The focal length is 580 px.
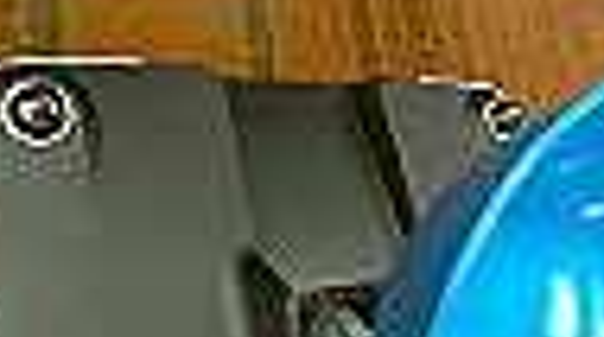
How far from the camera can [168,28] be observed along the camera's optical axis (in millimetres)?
876

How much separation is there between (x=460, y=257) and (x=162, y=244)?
0.36m

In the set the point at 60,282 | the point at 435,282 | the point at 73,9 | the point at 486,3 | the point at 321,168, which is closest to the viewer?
the point at 435,282

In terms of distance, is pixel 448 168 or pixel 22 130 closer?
pixel 22 130

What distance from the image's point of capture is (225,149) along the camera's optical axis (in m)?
0.53

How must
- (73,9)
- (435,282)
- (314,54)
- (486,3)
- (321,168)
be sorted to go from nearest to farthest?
(435,282) → (321,168) → (73,9) → (314,54) → (486,3)

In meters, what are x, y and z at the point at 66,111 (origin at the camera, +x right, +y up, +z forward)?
(-0.196, 0.048, 0.474)

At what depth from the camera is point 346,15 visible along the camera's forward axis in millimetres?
1078

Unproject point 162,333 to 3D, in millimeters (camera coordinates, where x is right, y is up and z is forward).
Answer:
(-109, -129, 444)

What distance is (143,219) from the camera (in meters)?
0.47

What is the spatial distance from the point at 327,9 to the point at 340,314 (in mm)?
733

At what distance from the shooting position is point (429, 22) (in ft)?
3.89

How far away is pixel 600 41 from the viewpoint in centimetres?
148.9

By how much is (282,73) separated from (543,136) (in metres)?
0.85

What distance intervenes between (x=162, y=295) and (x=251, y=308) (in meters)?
0.07

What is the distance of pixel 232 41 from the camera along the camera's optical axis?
932 mm

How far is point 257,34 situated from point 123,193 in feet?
1.81

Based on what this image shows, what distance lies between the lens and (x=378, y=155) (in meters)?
0.65

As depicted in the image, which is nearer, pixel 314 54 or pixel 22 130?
pixel 22 130

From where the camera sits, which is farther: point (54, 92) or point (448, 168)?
point (448, 168)

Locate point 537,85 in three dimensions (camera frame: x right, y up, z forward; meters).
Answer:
(0.522, 0.184, 1.309)

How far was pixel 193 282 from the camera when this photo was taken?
0.47 metres

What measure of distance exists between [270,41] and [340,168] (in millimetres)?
409
